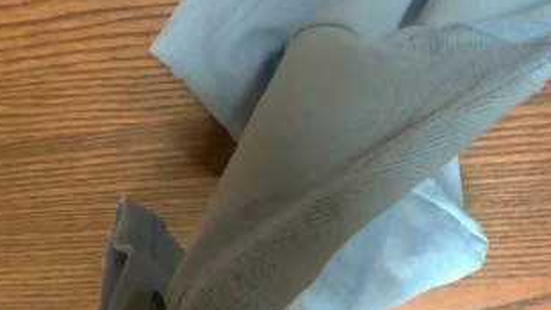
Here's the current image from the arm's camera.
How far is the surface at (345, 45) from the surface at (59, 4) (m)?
0.135 meters

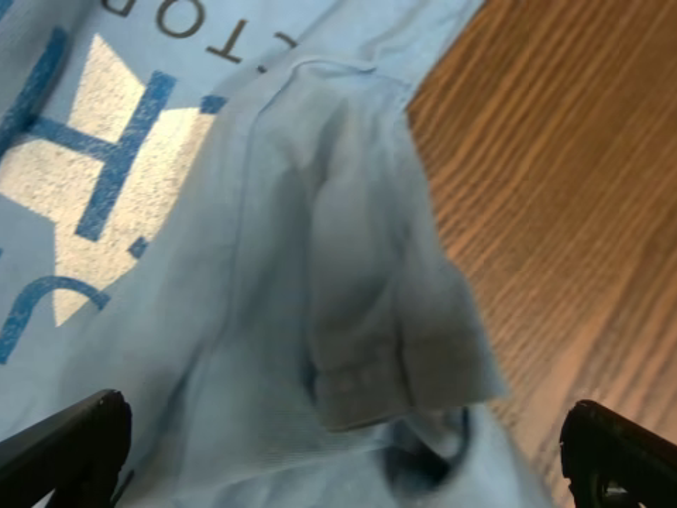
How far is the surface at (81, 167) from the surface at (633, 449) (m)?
0.154 meters

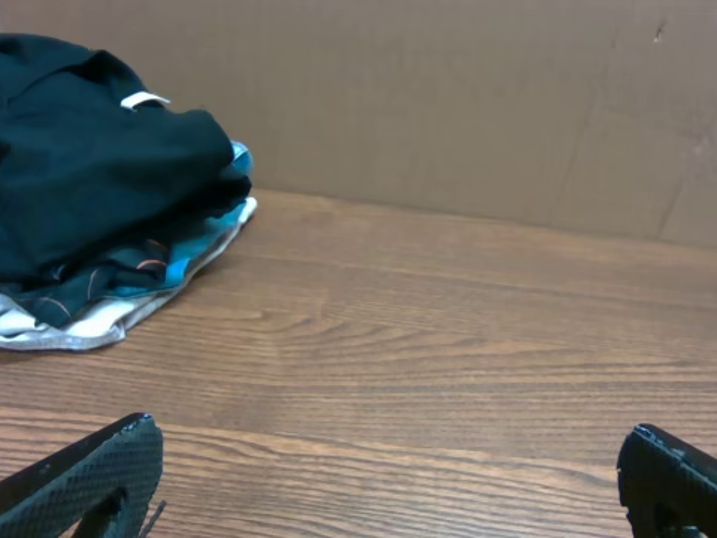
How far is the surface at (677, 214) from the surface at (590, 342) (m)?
0.308 meters

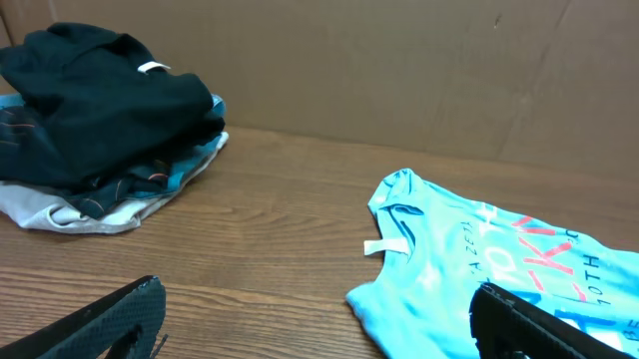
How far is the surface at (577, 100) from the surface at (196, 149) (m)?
0.645 meters

